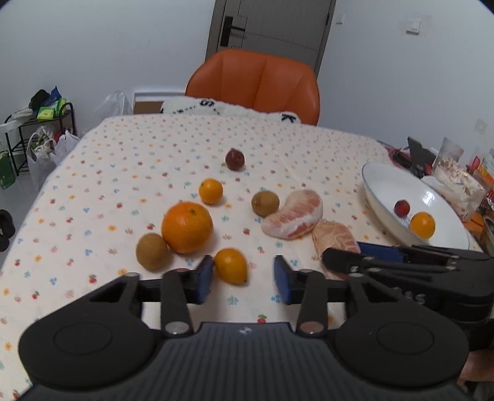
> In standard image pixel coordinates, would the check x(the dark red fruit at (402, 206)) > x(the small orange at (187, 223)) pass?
Yes
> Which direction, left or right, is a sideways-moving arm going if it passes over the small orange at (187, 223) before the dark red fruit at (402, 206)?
Right
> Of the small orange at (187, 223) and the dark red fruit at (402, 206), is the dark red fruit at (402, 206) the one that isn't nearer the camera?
Yes
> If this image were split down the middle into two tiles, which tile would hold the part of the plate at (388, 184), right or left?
Right
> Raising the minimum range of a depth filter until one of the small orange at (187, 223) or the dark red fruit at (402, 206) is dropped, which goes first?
The small orange
